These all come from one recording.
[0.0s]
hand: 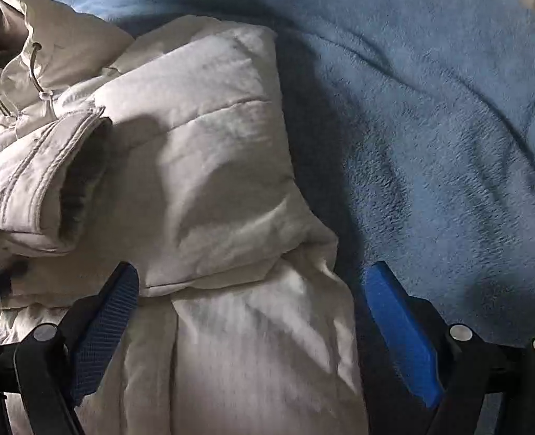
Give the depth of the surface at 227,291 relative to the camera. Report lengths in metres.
0.17 m
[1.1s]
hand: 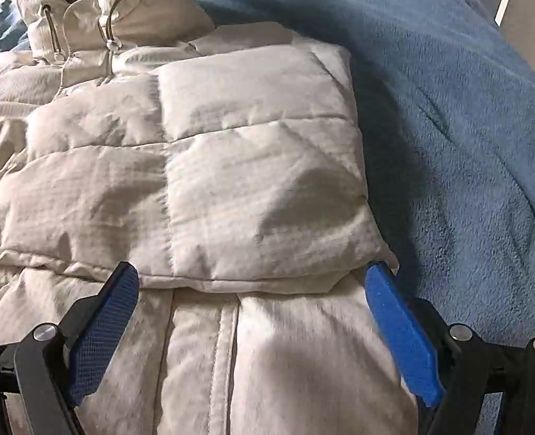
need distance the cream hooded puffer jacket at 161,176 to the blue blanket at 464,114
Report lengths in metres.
0.32 m
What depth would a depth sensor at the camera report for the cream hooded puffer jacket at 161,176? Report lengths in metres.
0.20 m
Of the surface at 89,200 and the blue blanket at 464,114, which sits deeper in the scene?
The blue blanket at 464,114
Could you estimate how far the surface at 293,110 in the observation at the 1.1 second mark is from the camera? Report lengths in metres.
0.23 m
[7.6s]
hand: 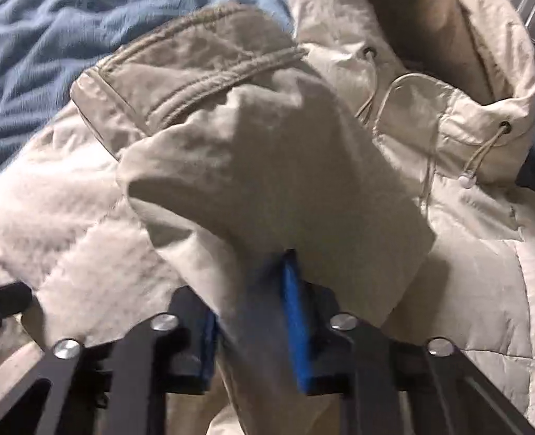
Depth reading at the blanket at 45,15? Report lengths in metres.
0.33 m
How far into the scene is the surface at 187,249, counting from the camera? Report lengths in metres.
0.10 m
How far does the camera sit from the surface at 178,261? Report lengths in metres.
0.10 m
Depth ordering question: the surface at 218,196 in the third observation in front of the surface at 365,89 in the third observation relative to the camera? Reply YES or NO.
YES
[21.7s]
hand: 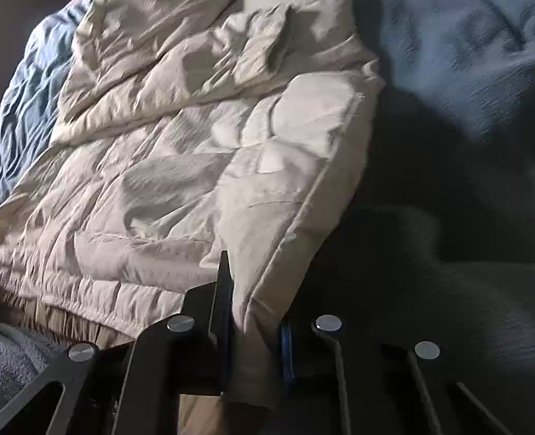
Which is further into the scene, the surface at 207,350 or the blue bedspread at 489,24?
The blue bedspread at 489,24
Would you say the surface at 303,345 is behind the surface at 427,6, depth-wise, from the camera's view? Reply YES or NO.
NO
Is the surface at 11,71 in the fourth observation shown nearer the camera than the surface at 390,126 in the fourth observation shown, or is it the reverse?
The surface at 390,126 in the fourth observation shown
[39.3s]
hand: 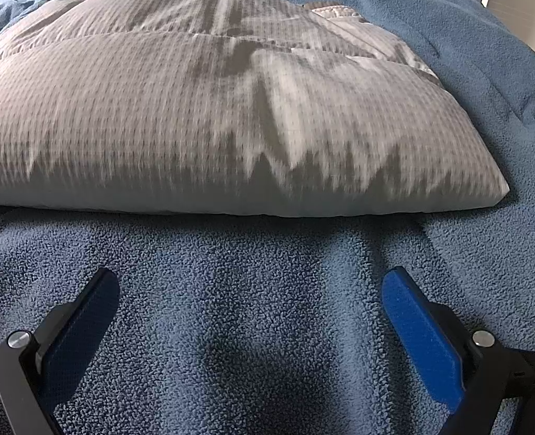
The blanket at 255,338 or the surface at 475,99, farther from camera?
The surface at 475,99
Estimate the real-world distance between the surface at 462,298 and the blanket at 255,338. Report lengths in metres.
0.11 m
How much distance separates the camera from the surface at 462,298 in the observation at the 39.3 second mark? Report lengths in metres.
0.15 m
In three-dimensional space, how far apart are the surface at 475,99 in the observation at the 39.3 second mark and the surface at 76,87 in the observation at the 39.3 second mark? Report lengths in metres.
0.36 m
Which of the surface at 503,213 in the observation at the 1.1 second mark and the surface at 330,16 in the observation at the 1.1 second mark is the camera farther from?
The surface at 330,16 in the observation at the 1.1 second mark
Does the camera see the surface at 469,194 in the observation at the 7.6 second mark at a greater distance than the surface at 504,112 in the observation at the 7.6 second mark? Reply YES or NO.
YES
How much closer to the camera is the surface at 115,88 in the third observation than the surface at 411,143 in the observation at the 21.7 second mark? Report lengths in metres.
0.14 m
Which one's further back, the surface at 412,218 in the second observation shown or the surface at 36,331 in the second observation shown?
The surface at 412,218 in the second observation shown
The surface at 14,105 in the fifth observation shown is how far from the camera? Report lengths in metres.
0.15 m
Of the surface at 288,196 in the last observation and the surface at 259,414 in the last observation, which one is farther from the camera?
The surface at 288,196 in the last observation
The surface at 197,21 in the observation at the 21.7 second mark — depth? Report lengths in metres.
0.38 m
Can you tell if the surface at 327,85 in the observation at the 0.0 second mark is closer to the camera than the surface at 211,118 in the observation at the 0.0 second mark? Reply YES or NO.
NO
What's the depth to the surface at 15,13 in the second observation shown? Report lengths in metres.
0.42 m
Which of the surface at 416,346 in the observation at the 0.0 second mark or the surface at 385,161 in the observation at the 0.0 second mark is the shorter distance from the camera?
The surface at 416,346 in the observation at the 0.0 second mark
